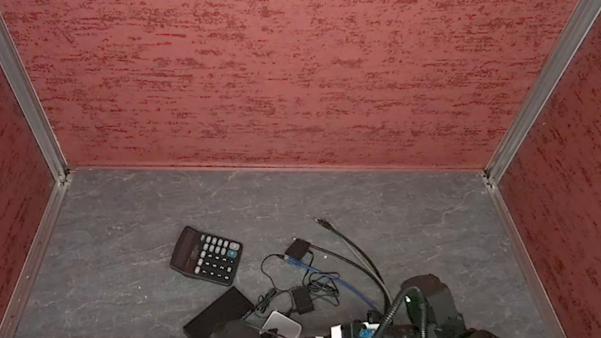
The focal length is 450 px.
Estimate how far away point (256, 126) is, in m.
1.157
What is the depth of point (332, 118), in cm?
114.1
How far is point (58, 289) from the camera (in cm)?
100.5
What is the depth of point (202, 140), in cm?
119.2
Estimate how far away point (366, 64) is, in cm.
102.1
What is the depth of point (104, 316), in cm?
96.2
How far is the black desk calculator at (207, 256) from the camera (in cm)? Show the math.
Opposite edges: (175, 246), (239, 266)
Actual size ≈ 15.4 cm
Apparent size = √((239 − 175)² + (266 − 246)²) = 67 px
Depth = focal length × actual size / apparent size = 450 × 15.4 / 67 = 103.4 cm
